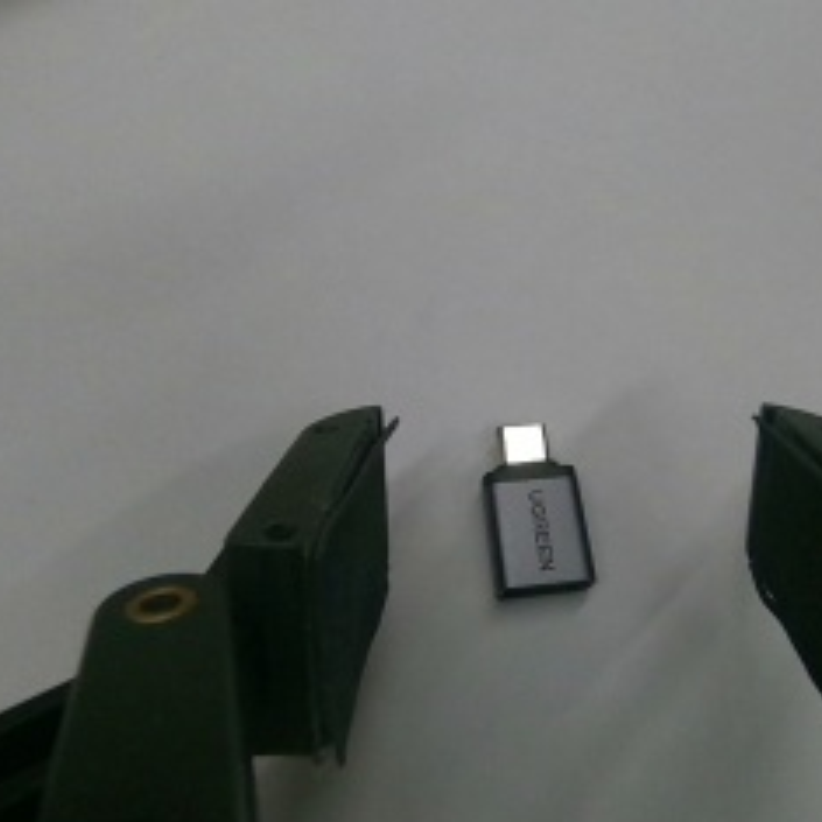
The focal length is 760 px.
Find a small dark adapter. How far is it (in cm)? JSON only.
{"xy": [533, 491], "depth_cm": 11.4}
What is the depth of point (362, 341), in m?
0.129
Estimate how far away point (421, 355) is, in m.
0.129
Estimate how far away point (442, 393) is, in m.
0.127
